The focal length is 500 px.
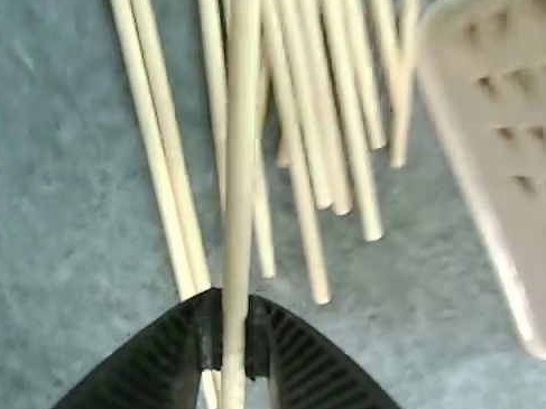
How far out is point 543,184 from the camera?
143mm

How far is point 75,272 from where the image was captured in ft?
0.54

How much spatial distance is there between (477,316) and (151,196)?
0.13m

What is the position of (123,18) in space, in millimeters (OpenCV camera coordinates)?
(-45, -56, 154)

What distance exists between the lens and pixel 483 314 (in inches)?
7.61

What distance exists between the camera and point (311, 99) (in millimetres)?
165

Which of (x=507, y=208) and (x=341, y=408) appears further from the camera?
(x=507, y=208)

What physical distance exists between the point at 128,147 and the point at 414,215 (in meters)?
0.10

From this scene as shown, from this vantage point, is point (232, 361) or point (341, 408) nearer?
point (341, 408)

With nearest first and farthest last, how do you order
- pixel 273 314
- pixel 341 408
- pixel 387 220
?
pixel 341 408, pixel 273 314, pixel 387 220

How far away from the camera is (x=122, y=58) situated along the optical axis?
159 millimetres

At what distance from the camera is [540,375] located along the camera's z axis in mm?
201

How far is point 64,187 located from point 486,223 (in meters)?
0.15

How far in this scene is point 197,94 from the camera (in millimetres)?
165

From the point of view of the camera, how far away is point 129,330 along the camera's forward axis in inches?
6.72

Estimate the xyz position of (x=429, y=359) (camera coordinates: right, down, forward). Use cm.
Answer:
(5.9, 5.9, 19.2)

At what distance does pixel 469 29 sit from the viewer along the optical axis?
0.14 m

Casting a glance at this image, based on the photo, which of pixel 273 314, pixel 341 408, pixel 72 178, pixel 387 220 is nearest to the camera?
pixel 341 408

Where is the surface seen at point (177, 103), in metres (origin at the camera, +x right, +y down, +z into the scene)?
(-0.031, -0.033, 0.164)

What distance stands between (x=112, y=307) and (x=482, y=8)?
0.14 m

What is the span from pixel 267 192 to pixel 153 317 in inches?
2.28

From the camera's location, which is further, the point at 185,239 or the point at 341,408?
the point at 185,239

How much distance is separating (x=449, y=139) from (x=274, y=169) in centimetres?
6.2
